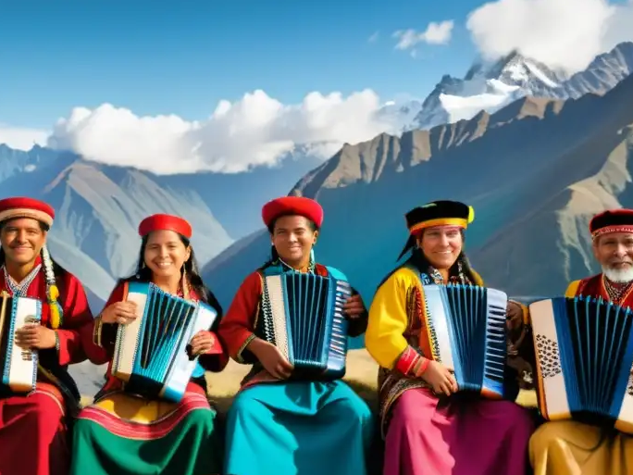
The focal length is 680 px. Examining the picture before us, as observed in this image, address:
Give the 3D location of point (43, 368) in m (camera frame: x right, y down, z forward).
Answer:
(-1.93, 0.93, 4.79)

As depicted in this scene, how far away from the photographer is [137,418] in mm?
4466

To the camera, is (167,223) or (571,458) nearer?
(571,458)

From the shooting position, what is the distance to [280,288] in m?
4.78

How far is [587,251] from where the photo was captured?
69.5 m

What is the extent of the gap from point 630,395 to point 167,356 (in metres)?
2.89

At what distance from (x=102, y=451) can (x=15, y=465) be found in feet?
2.08

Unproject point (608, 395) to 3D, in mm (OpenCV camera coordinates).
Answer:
(1767, 960, 4107)

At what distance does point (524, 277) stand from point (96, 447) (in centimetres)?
7059

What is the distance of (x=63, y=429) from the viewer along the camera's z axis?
4.45m

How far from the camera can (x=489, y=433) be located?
4.37 metres

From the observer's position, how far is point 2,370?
14.5 feet

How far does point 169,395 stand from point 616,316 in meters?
2.84

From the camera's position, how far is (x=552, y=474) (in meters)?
4.15

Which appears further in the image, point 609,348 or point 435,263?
point 435,263

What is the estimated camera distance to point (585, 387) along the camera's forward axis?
4.16m

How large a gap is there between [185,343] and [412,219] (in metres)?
1.83

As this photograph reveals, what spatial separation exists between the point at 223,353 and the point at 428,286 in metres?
1.57

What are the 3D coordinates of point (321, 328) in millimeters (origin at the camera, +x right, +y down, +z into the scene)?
(35, 633, 4716)

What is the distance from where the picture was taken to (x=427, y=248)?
16.1ft

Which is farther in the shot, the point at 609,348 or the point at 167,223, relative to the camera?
the point at 167,223
